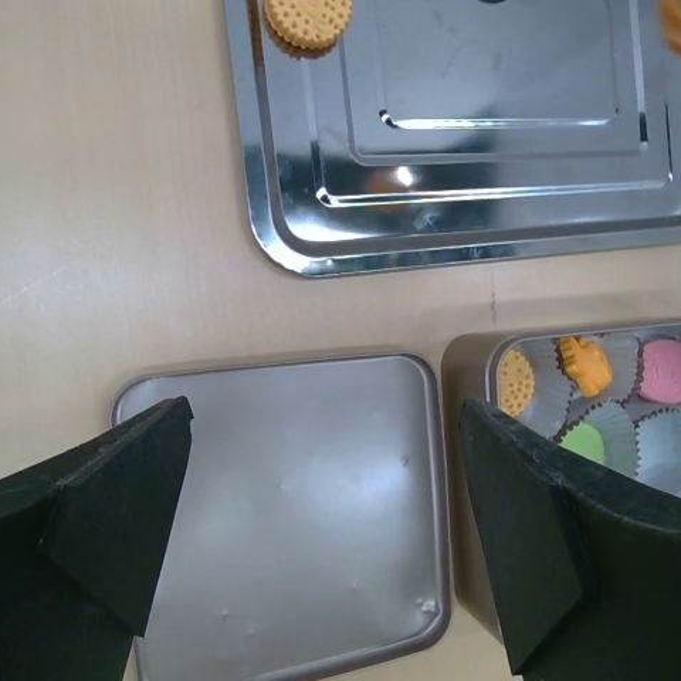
Input: Going to the pink cookie @ [671, 368] after the orange cookie @ [311, 24], would the gripper head right or left?
1) right 2) left
Output: 1
Input: Cutting the photo along a vertical line between the pink cookie @ [671, 368] and the orange cookie @ [311, 24], which half, right or left, would the pink cookie @ [671, 368] end up in?
1) left 2) right
Output: 2
Input: Suppose the wrist-camera picture is spun 180 degrees. Of the orange cookie @ [311, 24] or the pink cookie @ [671, 368], which ends up closer to the image's top?
1) the orange cookie 2) the pink cookie
Output: 2
